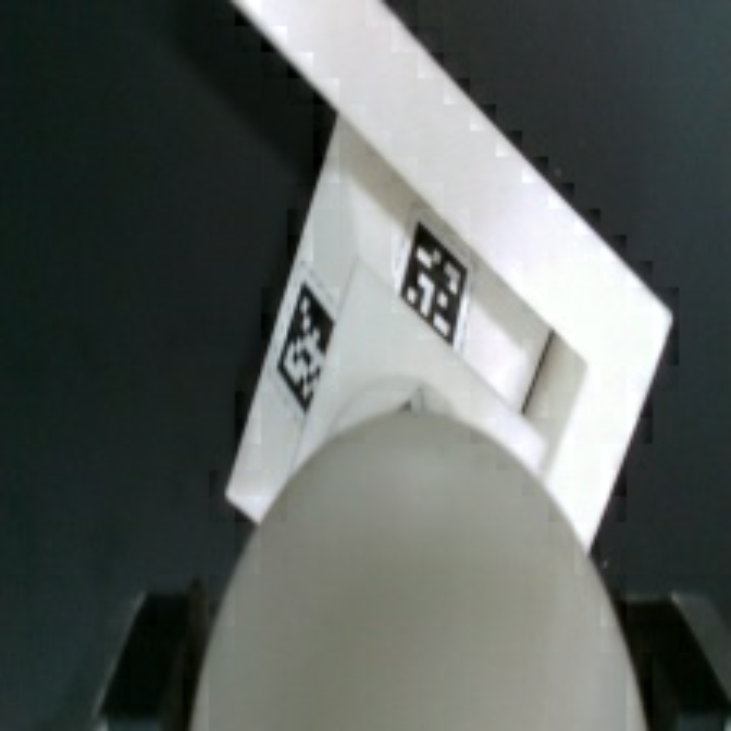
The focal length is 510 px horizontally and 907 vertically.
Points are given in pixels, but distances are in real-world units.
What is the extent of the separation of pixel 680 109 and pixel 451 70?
8.3cm

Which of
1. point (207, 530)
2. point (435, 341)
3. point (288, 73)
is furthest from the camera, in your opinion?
point (207, 530)

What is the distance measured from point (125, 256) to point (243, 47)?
0.059 meters

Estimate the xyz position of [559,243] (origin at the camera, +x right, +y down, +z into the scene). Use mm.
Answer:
(58, -20, 160)

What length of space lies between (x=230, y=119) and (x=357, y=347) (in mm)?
83

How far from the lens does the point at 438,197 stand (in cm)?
15.6

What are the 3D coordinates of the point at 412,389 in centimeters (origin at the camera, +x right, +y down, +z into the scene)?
(1.0, 0.4, 12.9)

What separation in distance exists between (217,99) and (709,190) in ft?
0.585

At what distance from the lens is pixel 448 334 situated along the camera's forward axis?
0.171 m

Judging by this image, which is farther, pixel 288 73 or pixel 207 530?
pixel 207 530

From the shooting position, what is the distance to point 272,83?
7.04 inches

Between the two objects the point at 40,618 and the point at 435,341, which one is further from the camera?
the point at 40,618

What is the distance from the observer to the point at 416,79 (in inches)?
5.93

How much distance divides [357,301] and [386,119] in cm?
4.2

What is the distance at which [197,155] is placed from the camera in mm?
181

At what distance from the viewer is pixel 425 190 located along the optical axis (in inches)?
6.12

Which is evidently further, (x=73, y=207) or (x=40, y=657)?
(x=40, y=657)

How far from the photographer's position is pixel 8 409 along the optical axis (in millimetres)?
191

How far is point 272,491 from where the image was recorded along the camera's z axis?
18.0cm

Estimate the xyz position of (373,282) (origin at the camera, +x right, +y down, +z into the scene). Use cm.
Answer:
(0.1, -1.1, 12.5)

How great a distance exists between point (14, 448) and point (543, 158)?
0.204m

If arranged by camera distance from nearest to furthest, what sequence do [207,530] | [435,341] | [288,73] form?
1. [435,341]
2. [288,73]
3. [207,530]

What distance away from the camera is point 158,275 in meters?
0.186
